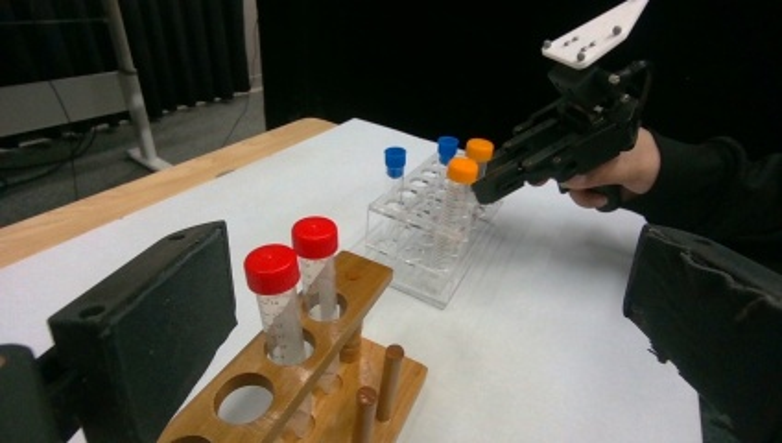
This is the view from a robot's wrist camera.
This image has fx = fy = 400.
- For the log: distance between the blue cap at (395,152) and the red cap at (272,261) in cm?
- Roughly 16.4 centimetres
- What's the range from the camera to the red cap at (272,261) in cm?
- Roughly 15.9 centimetres
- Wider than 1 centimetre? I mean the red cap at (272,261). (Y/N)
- Y
